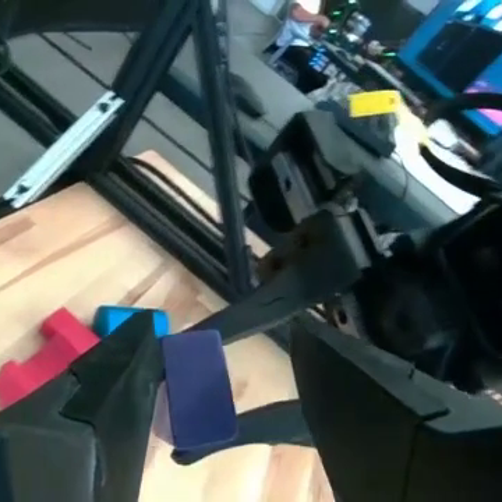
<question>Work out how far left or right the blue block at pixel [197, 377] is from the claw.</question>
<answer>Left 0.8 cm.</answer>
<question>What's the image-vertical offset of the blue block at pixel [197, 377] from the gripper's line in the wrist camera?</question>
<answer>Down 0.6 cm.</answer>
